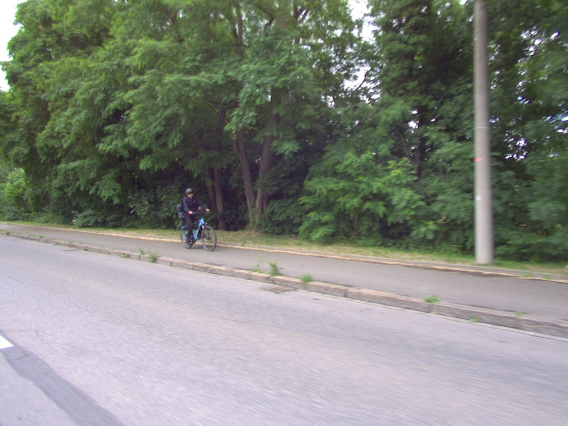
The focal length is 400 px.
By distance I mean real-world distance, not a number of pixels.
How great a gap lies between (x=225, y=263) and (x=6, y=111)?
2255 centimetres

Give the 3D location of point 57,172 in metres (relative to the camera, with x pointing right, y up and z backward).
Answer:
(-14.00, 2.42, -24.94)

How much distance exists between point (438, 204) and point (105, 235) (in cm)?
1566

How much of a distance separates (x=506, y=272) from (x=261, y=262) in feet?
17.2

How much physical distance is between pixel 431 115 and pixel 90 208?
1994 centimetres

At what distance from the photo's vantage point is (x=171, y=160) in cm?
1591

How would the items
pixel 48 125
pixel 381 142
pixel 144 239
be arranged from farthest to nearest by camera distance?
1. pixel 48 125
2. pixel 144 239
3. pixel 381 142

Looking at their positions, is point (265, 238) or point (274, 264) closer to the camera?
point (274, 264)

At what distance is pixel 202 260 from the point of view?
1049cm

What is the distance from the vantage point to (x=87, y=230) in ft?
77.5

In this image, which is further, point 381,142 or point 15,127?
point 15,127

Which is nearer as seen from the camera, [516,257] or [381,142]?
[516,257]

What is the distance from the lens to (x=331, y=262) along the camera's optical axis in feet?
30.2

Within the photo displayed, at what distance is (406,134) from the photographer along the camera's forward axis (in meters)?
12.3

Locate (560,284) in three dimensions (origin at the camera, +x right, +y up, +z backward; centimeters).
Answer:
(439, -110, -638)

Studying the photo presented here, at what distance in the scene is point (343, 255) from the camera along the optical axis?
9.69m

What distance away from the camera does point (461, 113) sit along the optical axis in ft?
38.1

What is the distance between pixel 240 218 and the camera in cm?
2025

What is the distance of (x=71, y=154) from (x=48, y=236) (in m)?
4.54

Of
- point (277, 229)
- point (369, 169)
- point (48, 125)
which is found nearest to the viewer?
point (369, 169)

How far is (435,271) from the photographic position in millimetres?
7535

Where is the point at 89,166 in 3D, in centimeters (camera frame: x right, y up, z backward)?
(-989, 233, -2054)

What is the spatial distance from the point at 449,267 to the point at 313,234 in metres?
4.11
